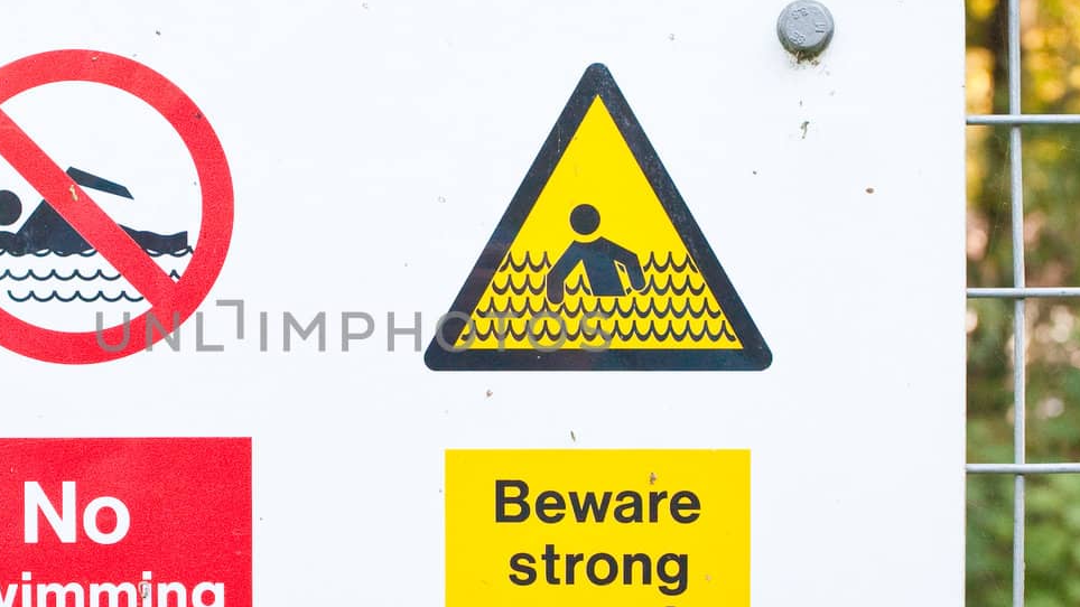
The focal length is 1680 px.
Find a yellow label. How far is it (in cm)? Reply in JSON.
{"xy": [597, 562], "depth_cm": 54.6}
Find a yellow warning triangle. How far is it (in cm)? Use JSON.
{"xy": [597, 263], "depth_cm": 54.7}
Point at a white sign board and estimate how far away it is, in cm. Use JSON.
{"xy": [352, 367], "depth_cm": 54.6}
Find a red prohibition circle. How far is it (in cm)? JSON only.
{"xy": [74, 207], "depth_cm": 54.6}
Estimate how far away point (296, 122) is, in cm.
54.9
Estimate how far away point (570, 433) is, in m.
0.546
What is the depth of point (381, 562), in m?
0.547
